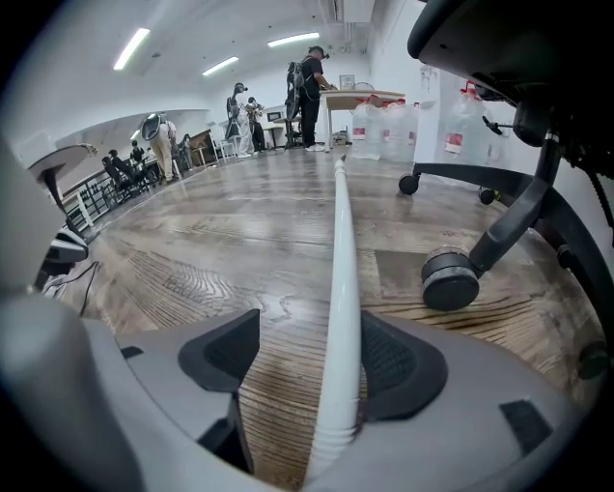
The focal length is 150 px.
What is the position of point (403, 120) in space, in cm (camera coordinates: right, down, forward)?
(75.0, -96.8, 80.5)

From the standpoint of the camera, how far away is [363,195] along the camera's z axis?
0.393m

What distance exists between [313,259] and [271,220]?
0.150m

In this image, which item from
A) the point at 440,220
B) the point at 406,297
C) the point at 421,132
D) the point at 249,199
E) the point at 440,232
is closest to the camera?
the point at 406,297

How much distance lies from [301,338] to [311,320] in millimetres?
21

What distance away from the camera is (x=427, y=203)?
1.129 ft

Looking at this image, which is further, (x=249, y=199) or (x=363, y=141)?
(x=363, y=141)

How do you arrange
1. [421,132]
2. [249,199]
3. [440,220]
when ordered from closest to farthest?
[440,220] → [249,199] → [421,132]

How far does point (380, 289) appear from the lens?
160 millimetres

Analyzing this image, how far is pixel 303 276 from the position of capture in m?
0.184

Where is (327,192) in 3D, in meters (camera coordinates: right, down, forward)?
(0.062, -0.159, 0.422)

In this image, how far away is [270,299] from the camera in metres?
0.161

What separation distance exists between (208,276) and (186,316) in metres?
0.065

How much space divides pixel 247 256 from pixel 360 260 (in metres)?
0.170

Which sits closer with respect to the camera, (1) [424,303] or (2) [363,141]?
(1) [424,303]

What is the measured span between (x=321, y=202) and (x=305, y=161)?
84.6cm

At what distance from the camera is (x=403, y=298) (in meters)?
0.147

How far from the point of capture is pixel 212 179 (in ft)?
3.037

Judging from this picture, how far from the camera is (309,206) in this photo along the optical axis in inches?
13.79

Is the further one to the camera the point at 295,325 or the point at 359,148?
the point at 359,148

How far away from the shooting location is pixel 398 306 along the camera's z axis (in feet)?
0.458

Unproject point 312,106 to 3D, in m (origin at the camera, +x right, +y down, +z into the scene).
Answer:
(0.082, -1.934, 1.578)

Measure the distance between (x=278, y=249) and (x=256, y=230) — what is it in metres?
0.084
